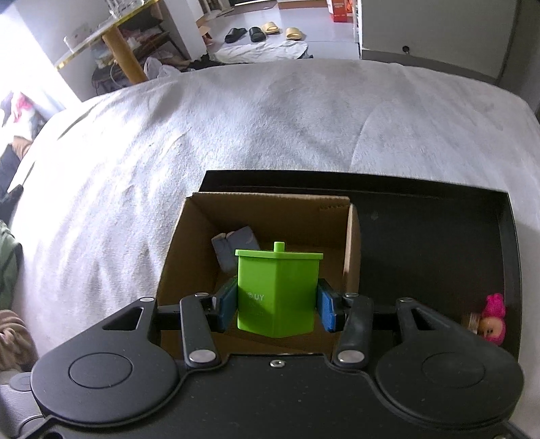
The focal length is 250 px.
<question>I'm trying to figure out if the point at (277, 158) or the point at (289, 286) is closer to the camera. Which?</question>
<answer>point at (289, 286)</answer>
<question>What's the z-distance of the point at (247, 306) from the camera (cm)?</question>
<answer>12.0</answer>
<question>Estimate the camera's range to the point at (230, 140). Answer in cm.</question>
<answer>39.9</answer>
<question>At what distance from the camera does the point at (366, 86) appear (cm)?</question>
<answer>39.7</answer>
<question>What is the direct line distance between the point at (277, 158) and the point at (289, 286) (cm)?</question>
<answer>26.9</answer>
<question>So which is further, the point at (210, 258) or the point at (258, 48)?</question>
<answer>point at (258, 48)</answer>
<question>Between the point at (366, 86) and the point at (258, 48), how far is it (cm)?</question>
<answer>135.0</answer>
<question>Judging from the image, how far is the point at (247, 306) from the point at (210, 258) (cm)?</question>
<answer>14.7</answer>
